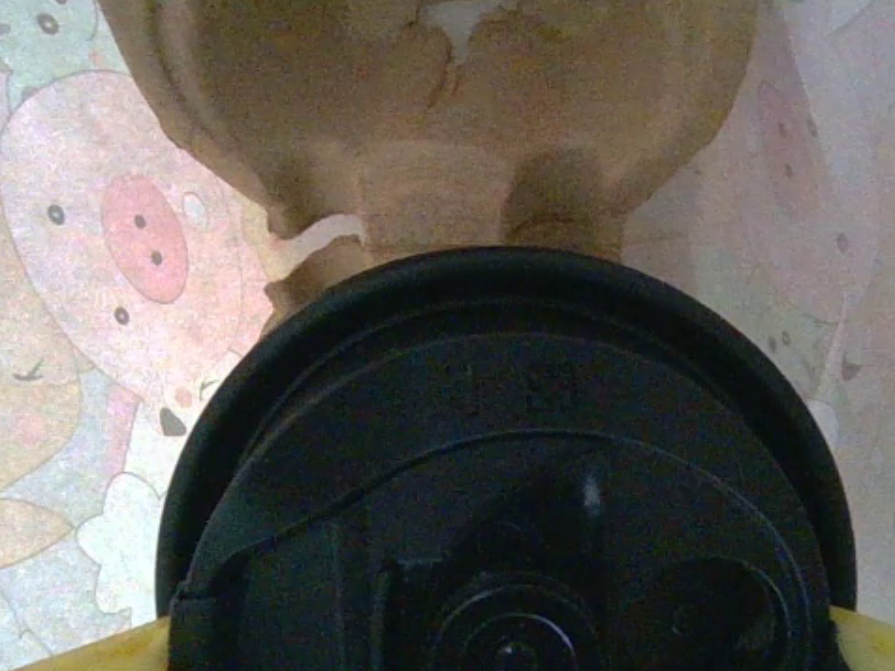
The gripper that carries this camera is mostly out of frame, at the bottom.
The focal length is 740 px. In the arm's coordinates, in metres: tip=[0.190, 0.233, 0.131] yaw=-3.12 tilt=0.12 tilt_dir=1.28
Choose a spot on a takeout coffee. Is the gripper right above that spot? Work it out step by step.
Takeout coffee: pixel (506, 544)
Going straight down, the gripper lands at: (505, 653)
Offset right in the image ≈ 0.001 m
Offset up in the image ≈ 0.025 m
Image right, in the arm's axes = (cos(yaw), sin(yaw)) = (cos(-3.12), sin(-3.12)) = (-1.000, -0.022)
Image up, in the arm's axes = (-sin(yaw), cos(yaw)) = (0.022, -1.000)
Move = offset right * image right + offset up * image up = 0.001 * (-1.000, -0.022) + 0.025 * (0.022, -1.000) = (0.000, -0.025) m
Target = tip + move = (0.190, 0.233) + (0.000, -0.025) = (0.190, 0.208) m
Distance to move = sqrt(0.000^2 + (-0.025)^2) = 0.025 m
Lined up (within 0.02 m)? 0.025 >= 0.02, so no
